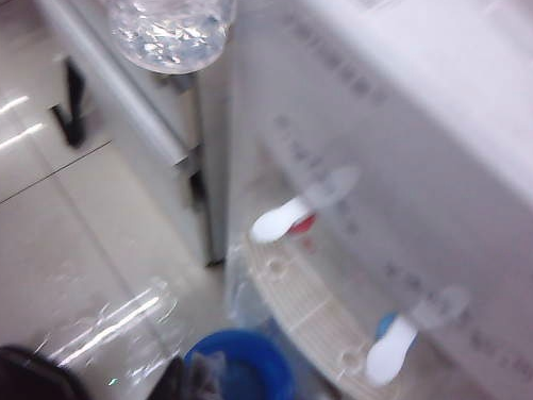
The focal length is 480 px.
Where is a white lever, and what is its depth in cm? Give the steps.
Position in the image: (386, 355)
Opposite edges: (372, 384), (405, 318)
Apparent span = √((405 − 372)² + (384 − 318)²) = 74 px
Actual span ≈ 4.7 cm
Distance from the camera = focal length × actual span ÷ apparent span = 480 × 4.7 ÷ 74 = 30.5 cm
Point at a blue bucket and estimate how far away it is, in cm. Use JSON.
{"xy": [256, 383], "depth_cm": 94.4}
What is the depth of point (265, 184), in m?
0.44
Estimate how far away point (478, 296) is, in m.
0.23
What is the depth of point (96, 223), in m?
1.18
